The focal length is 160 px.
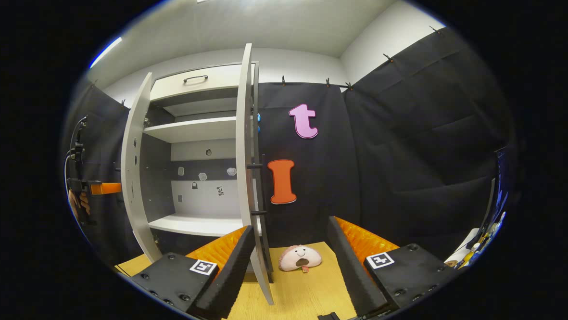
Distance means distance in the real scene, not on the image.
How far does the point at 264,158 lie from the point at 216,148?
348mm

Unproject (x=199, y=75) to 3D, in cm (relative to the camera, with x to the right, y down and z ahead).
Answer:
(-39.0, -43.8, 53.2)

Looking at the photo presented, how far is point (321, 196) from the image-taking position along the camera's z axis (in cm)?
101.9

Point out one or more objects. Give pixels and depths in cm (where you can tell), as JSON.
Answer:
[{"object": "bench", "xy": [295, 295]}, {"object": "shoe cabinet", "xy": [194, 141], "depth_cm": 78.0}]

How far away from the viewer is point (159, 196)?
586 millimetres

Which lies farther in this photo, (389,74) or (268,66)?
(268,66)

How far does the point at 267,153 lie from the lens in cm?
104.5

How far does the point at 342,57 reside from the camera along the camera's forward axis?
2.000 metres

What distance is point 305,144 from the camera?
1.071 metres

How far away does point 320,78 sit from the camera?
1.927 meters

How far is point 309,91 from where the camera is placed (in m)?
1.163

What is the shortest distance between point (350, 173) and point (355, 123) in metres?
0.440

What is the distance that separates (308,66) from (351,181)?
2052 millimetres

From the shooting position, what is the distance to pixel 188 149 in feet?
2.529

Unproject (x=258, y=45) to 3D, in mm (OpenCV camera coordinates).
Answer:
(-433, -2101, 1815)

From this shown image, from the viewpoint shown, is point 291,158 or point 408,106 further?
point 291,158

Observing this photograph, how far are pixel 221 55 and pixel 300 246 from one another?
8.980 feet

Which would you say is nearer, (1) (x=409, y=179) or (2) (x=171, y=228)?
(2) (x=171, y=228)
